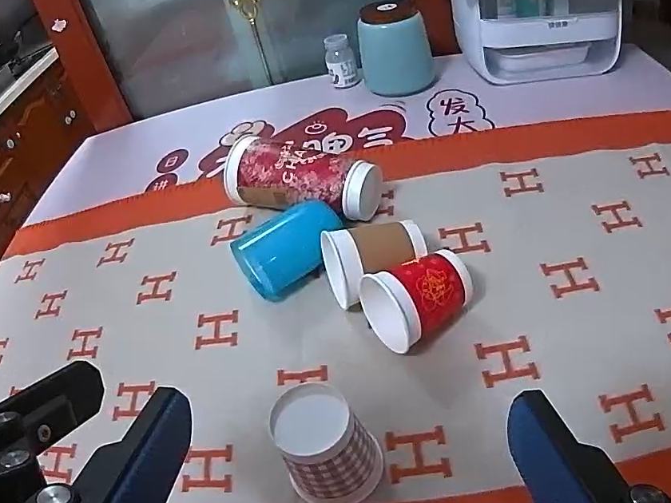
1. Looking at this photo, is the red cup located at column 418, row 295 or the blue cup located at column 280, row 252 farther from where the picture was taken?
The blue cup.
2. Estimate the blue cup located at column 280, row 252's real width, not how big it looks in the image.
~6.7 centimeters.
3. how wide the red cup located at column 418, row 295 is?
~6.3 centimeters.
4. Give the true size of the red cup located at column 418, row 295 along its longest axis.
~9.7 centimeters.
